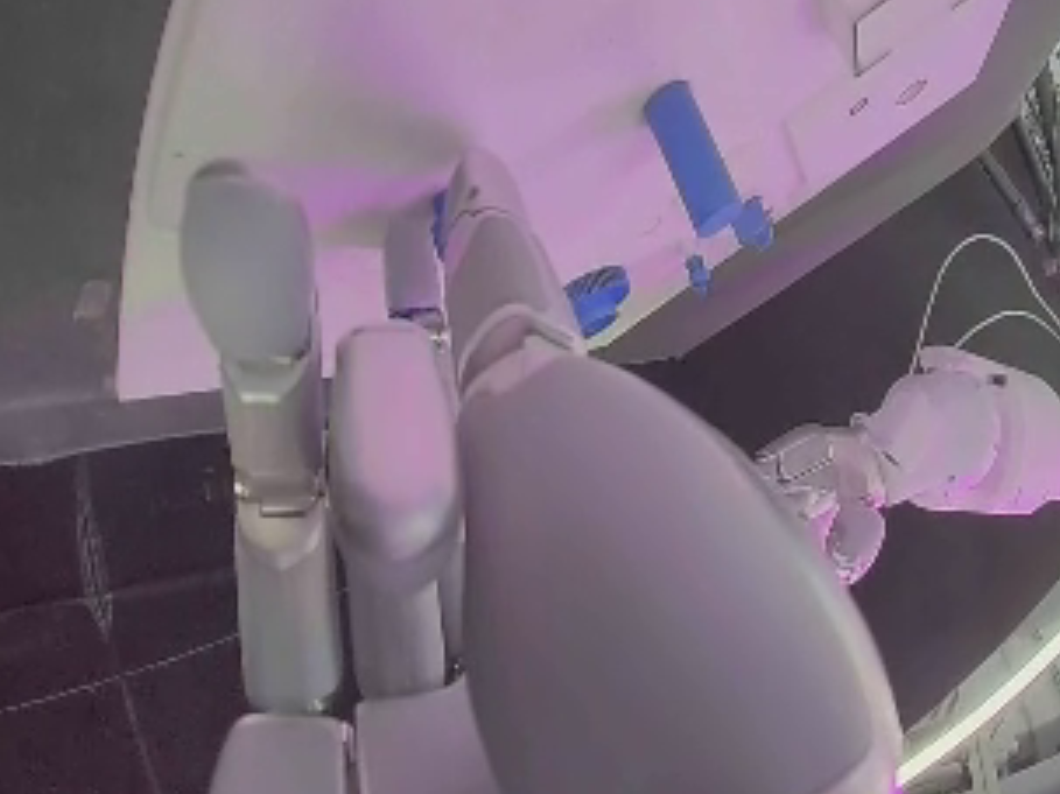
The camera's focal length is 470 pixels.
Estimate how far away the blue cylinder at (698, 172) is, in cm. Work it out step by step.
Actual size: about 4.2 cm
Opposite edges: (663, 90), (723, 228)
Apparent size = sqrt((723 - 663)^2 + (228 - 90)^2) = 150 px
Depth = focal length * actual size / apparent size = 470 * 4.2 / 150 = 13.2 cm
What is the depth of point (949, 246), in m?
0.638
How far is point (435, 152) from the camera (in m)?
0.124
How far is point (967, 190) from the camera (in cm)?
62.2
